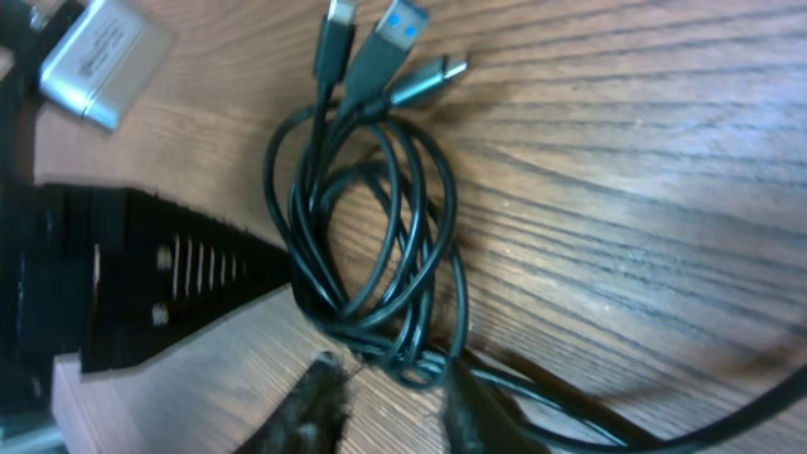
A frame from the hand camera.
Question: How far away from the fingertips is the silver connector @ (x=405, y=20)?
Answer: 11.3 centimeters

